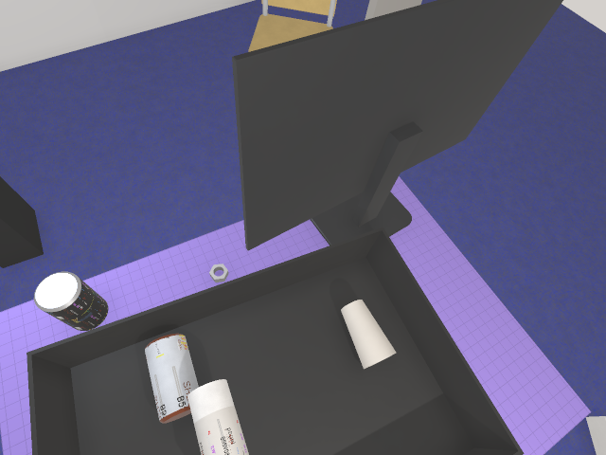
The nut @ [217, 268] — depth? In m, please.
0.697 meters.
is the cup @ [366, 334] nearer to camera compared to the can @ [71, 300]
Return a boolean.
false
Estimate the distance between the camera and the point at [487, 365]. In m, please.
The depth is 0.666 meters.
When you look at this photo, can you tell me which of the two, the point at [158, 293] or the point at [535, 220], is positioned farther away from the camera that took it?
That would be the point at [535, 220].
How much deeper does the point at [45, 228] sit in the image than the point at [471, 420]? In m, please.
By about 1.092 meters.
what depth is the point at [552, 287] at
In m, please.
Depth: 1.807 meters.
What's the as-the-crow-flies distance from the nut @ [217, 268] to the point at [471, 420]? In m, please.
It's about 0.530 meters.
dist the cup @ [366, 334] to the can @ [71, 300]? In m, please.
About 0.483 meters, straight-line.
